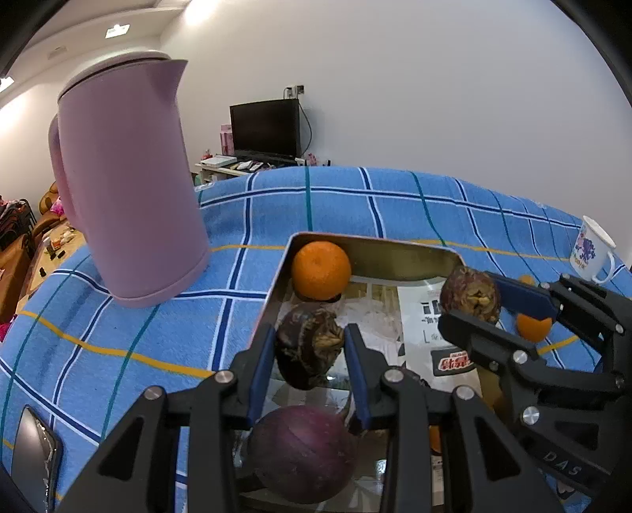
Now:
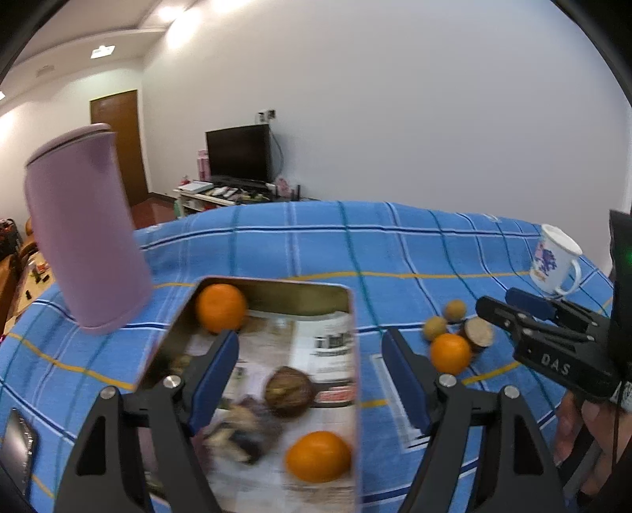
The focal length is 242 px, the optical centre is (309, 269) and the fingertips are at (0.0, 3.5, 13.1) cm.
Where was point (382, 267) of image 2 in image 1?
[459, 239]
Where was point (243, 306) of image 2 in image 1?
[348, 268]
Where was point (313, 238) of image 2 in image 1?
[393, 204]
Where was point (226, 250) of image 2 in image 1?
[300, 211]
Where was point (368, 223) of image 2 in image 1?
[441, 195]
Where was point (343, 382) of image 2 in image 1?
[458, 347]
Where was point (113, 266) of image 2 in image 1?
[170, 219]
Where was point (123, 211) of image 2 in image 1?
[183, 156]
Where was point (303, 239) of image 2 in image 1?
[383, 204]
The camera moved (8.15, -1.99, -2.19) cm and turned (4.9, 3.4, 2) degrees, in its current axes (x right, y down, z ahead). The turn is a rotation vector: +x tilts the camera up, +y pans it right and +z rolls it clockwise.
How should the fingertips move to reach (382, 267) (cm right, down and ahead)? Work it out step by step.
Match in image 1: (459, 239)
Lens distortion: too large to triangulate
Depth by eye: about 30.2 cm
Right of the camera: about 9.4 cm
Down from the camera: about -0.3 cm
From the fingertips = (right, down, depth) - fingertips = (9.4, -0.3, 30.2) - (0.0, 3.5, 13.1) = (9.4, -3.8, 17.1) cm
Would closing now pinch that exact spot? no
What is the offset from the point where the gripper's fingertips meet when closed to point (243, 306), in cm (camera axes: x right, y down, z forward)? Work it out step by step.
Match in image 1: (348, 268)
Lens distortion: small
Corrected for the turn = (348, 268) rotated by (-4.9, -3.4, -2) degrees = (334, 288)
Parallax in x = 334 - 243 = 91 px
Pixels from centre = 334 - 309 = 25 px
Depth = (focal length * move right - pixels from centre * move ahead) / parallax = (242 * 8.15 - 25 * (-2.19)) / 91 = (1972.3 - (-54.75)) / 91 = 2027.05 / 91 = 22.3 cm
Right of the camera: about -6.2 cm
Down from the camera: about 3.5 cm
From the fingertips = (right, down, depth) - fingertips = (-6.2, 3.5, 22.3) - (0.0, 3.5, 13.1) = (-6.2, 0.0, 9.2) cm
Would closing now pinch that exact spot? no
